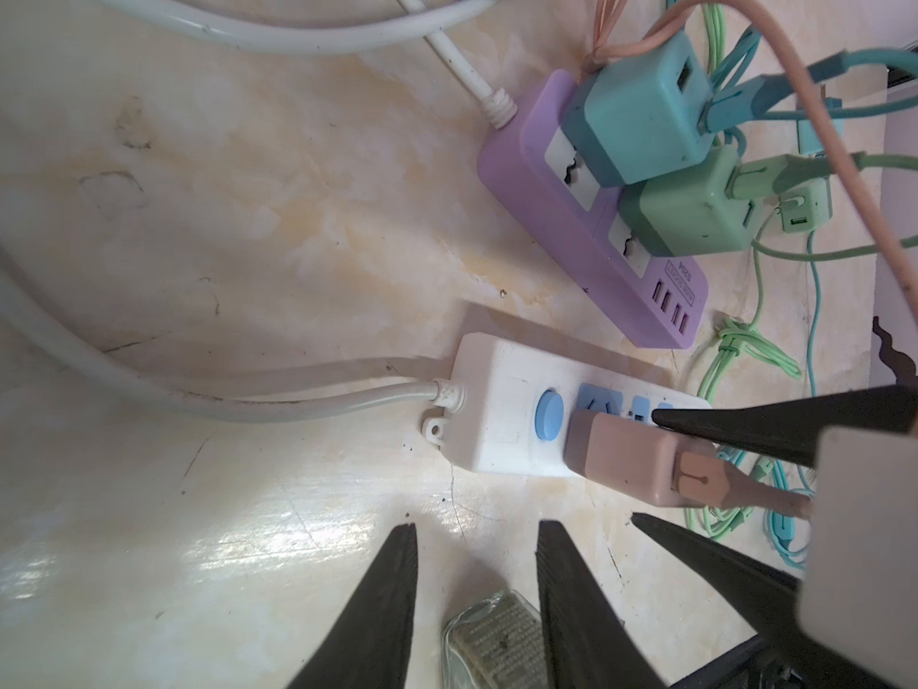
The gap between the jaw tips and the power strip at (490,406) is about 0.06 m.
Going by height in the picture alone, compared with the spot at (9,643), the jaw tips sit higher.
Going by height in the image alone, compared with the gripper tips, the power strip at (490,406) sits higher.
